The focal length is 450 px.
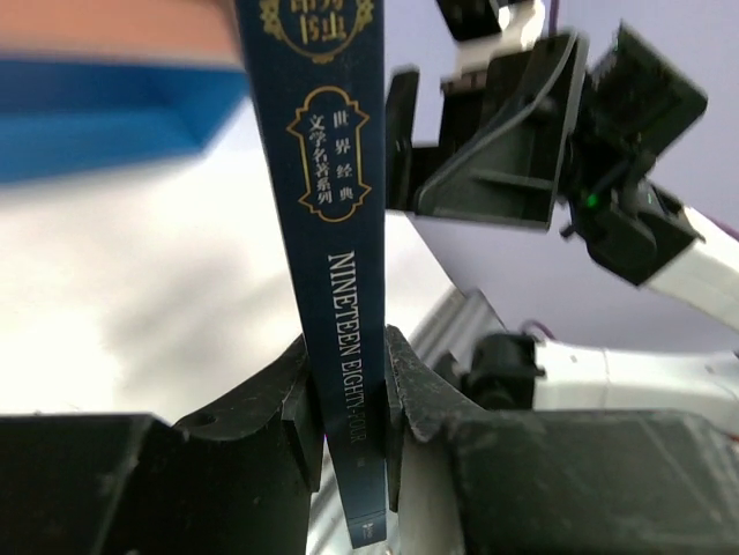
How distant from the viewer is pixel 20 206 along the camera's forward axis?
32.6 cm

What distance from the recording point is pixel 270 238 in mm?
495

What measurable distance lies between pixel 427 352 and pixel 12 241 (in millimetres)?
459

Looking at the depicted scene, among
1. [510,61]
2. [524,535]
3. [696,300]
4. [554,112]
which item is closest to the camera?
[524,535]

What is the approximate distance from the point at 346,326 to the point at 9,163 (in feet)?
1.197

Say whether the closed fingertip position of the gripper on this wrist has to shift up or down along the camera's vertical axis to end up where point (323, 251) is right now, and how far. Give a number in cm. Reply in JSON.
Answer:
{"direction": "up", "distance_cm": 2.2}

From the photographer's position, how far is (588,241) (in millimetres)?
335

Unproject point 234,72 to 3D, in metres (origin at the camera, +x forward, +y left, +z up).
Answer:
(0.421, 0.129, 0.199)

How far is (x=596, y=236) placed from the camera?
0.331 meters

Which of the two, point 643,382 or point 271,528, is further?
point 643,382

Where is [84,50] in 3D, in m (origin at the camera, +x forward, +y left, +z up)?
(0.263, 0.169, 0.137)

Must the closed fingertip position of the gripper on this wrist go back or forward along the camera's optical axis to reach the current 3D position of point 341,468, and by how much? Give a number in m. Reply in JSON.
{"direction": "back", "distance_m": 0.030}

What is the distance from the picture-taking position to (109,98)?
40.8 centimetres

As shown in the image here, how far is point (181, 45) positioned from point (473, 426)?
36.5 centimetres

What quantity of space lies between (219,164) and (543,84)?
14.44 inches

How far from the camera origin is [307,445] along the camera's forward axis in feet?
0.205

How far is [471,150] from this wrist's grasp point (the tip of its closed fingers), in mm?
117

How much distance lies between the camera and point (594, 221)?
32.7cm

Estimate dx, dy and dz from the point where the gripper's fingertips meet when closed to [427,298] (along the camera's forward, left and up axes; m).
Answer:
(0.527, -0.088, -0.006)

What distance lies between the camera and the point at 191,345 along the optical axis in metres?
0.373

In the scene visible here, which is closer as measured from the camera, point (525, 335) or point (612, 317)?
point (525, 335)

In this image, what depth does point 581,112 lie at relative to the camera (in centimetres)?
30.0

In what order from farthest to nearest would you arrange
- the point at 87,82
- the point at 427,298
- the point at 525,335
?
the point at 427,298 > the point at 525,335 > the point at 87,82

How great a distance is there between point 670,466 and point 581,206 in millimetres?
339

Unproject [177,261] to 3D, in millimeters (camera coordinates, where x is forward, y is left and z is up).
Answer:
(398, 173, 20)

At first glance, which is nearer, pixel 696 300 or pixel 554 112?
pixel 554 112

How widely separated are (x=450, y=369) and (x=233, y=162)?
14.46 inches
